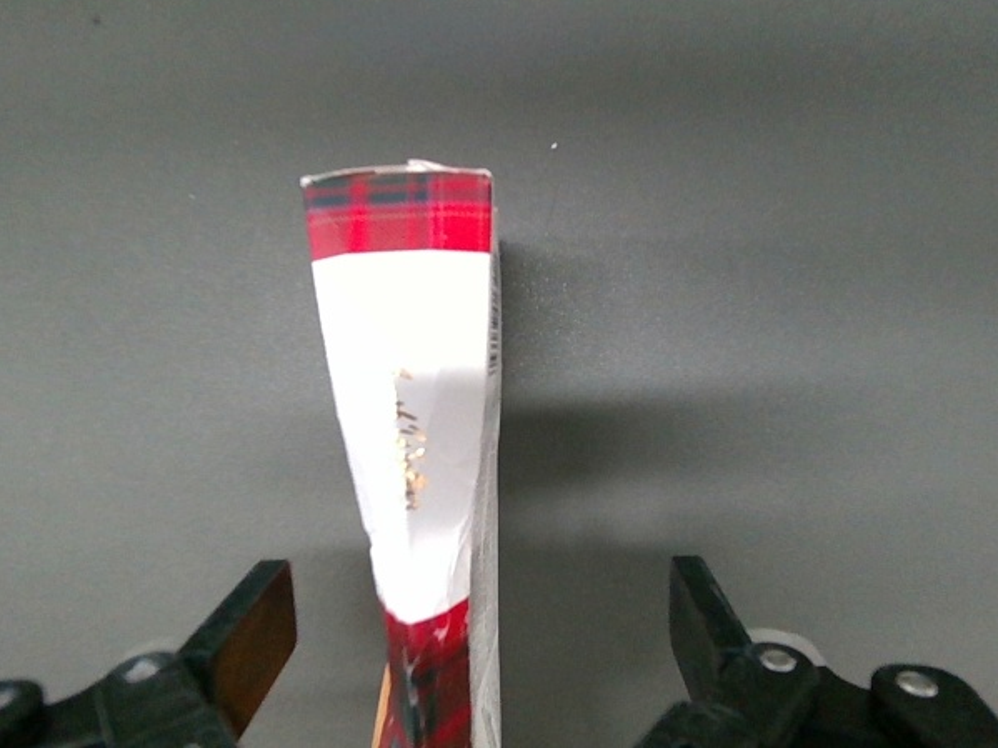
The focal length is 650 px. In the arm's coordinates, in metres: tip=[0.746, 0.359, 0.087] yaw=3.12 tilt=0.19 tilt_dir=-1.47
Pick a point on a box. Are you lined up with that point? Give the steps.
Box: pixel (417, 450)
Spot straight below the gripper: (476, 563)
Offset right in the image ≈ -0.010 m
Offset up in the image ≈ 0.032 m
Image right, in the arm's axes = (cos(yaw), sin(yaw)) = (cos(3.12), sin(3.12)) = (-1.000, 0.022)
Image up, in the arm's axes = (-sin(yaw), cos(yaw)) = (-0.022, -1.000)
Move = offset right * image right + offset up * image up = -0.010 * (-1.000, 0.022) + 0.032 * (-0.022, -1.000) = (0.009, -0.032) m
Target = tip + move = (0.746, 0.359) + (0.009, -0.032) = (0.755, 0.327) m
Length of the move = sqrt(0.009^2 + (-0.032)^2) = 0.033 m
Lined up (within 0.02 m)? 0.033 >= 0.02, so no
